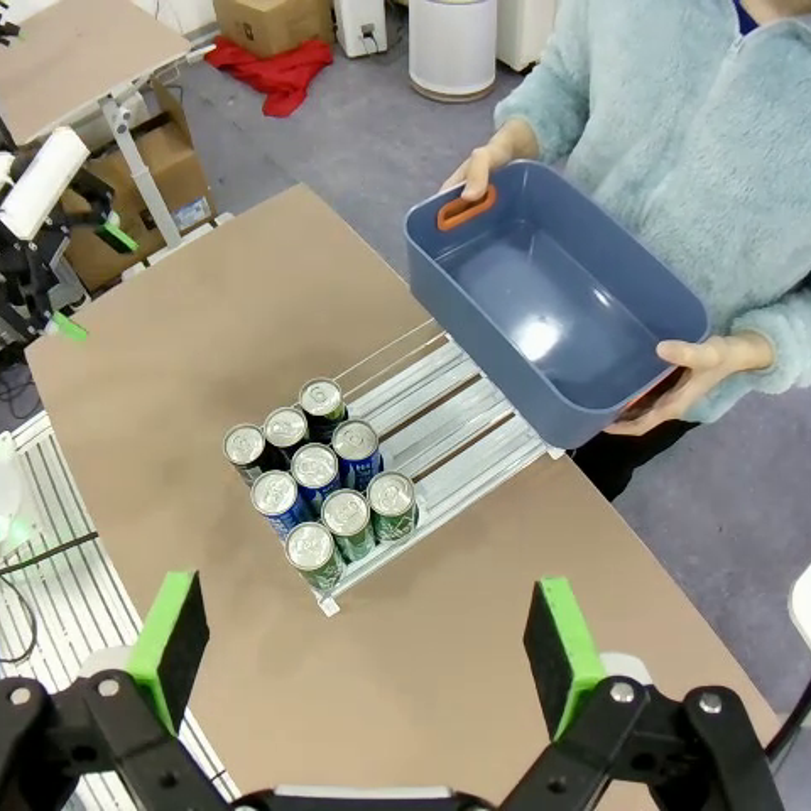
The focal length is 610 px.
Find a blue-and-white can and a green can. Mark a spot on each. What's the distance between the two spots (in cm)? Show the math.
Blue-and-white can: pixel (353, 443), depth: about 67.5 cm
Green can: pixel (347, 514), depth: about 64.0 cm
Offset in the image plane: about 7.4 cm
Depth offset = 67.5 - 64.0 = 3.5 cm
Total distance = sqrt(offset in the image plane^2 + depth offset^2) = sqrt(7.4^2 + 3.5^2) = 8.2 cm
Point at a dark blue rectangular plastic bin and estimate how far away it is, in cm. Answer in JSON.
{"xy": [538, 283], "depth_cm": 64.2}
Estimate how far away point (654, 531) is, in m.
1.602
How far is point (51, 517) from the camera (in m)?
0.976
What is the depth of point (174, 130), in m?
1.993
